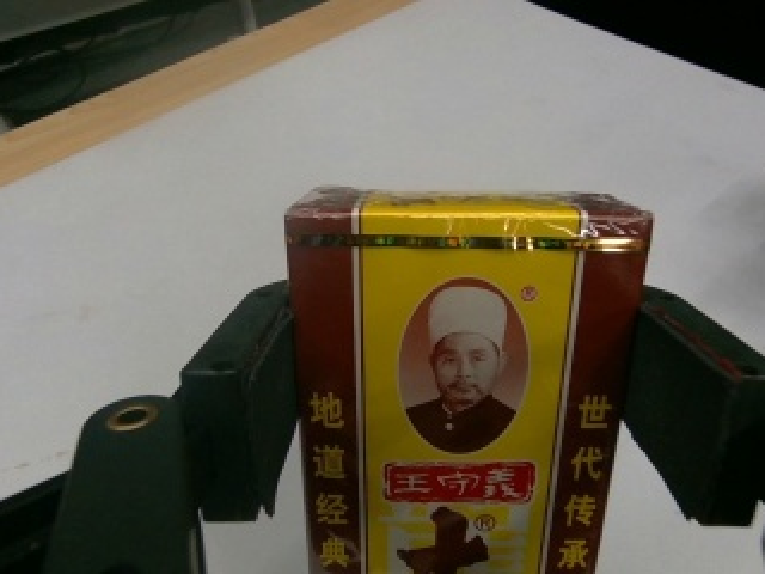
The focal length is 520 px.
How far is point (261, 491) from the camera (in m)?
0.071
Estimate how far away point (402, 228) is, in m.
0.079
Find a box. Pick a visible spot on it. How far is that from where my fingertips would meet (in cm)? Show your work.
Where the fingertips would meet: pixel (450, 321), depth ≈ 11.4 cm
Box: pixel (467, 292), depth ≈ 8.1 cm
Ahead = object depth - fingertip depth = 8.1 - 11.4 = -3.3 cm
Right of the fingertips ≈ 0.0 cm
Down from the fingertips ≈ -0.7 cm
Total distance = sqrt(ahead^2 + right^2 + down^2) = sqrt((-3.3)^2 + 0.0^2 + (-0.7)^2) = 3.4 cm
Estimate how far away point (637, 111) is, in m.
0.345
